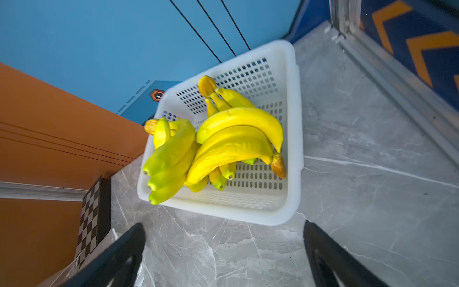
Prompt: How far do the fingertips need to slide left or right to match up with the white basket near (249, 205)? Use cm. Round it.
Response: Close to 3 centimetres to the right.

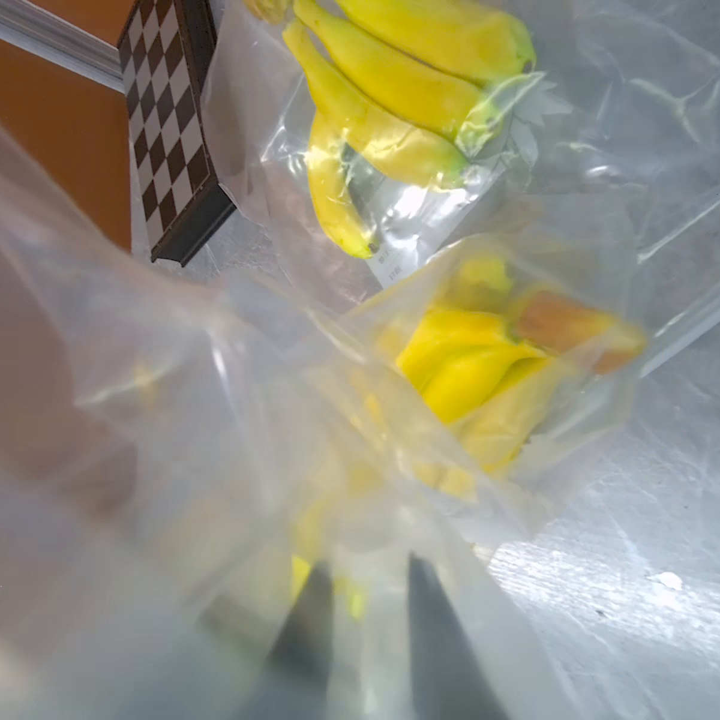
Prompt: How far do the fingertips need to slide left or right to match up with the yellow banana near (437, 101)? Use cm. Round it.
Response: Close to 4 centimetres to the right.

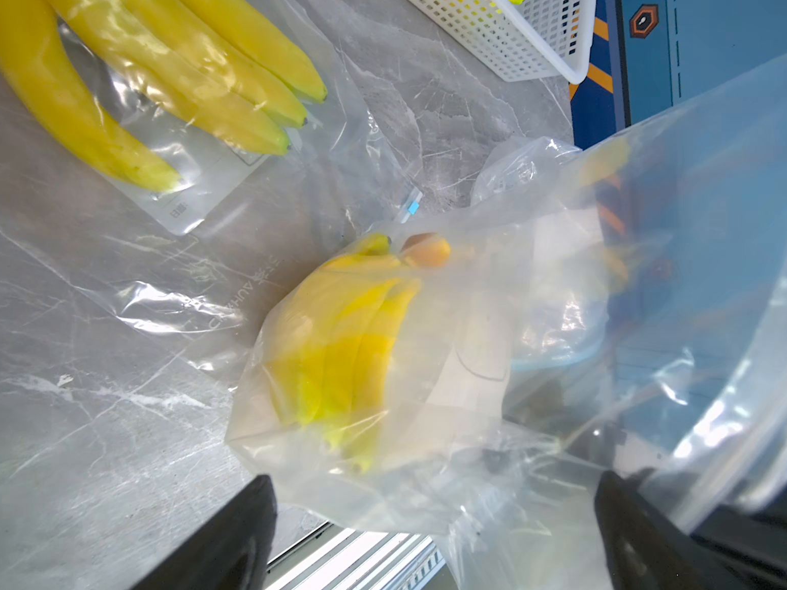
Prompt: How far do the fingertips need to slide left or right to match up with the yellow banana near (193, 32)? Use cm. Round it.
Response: Close to 17 centimetres to the left.

